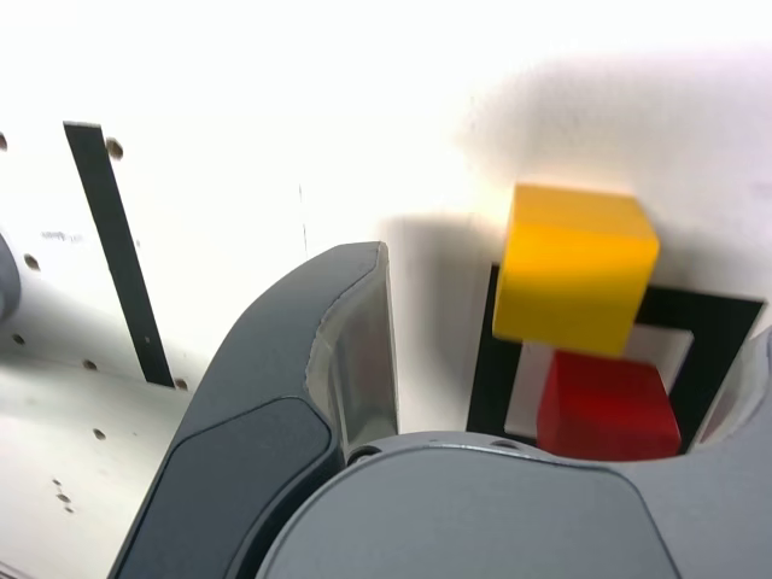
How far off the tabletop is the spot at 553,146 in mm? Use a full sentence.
The spot at 553,146 is 0 mm above the tabletop.
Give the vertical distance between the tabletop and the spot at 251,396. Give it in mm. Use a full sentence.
The spot at 251,396 is 122 mm above the tabletop.
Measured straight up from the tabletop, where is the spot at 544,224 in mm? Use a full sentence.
The spot at 544,224 is 37 mm above the tabletop.
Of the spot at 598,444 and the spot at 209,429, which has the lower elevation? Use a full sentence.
The one that's lower is the spot at 598,444.
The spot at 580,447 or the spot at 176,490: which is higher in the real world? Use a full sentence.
Of the spot at 580,447 and the spot at 176,490, the spot at 176,490 is higher.
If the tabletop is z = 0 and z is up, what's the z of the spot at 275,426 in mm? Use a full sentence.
The spot at 275,426 is 127 mm above the tabletop.
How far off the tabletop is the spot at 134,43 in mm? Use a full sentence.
Relative to the tabletop, the height of the spot at 134,43 is 0 mm.
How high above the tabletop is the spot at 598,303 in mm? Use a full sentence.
Relative to the tabletop, the height of the spot at 598,303 is 40 mm.
